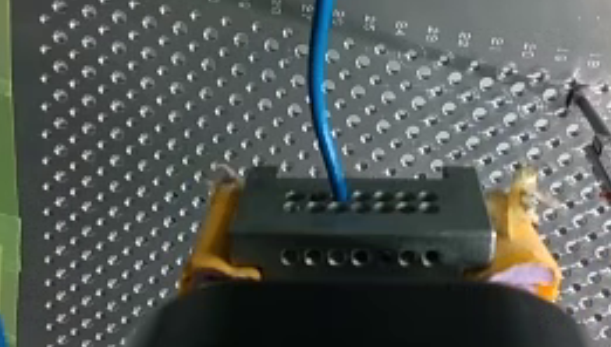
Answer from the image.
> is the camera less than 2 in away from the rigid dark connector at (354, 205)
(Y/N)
N
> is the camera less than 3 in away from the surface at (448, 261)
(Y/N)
N
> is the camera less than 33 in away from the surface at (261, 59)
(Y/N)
Y
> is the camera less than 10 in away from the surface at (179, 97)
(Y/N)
N
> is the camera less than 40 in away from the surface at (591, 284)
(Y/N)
Y
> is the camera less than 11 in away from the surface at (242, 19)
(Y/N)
N
